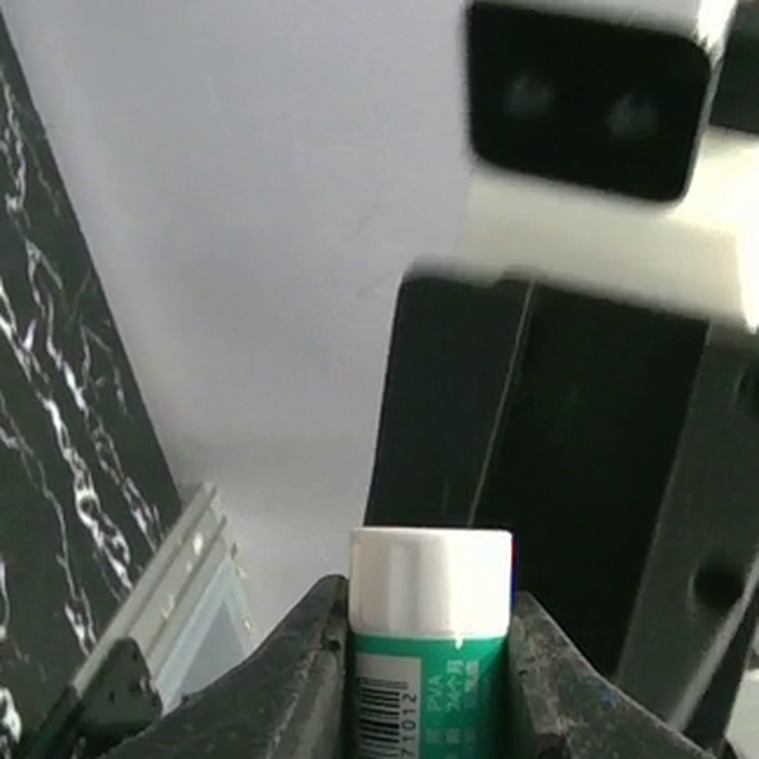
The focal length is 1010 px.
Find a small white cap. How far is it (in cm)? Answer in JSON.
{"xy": [428, 573], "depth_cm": 11.4}
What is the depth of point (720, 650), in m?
0.157
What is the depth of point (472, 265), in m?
0.187
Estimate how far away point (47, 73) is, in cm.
66.7
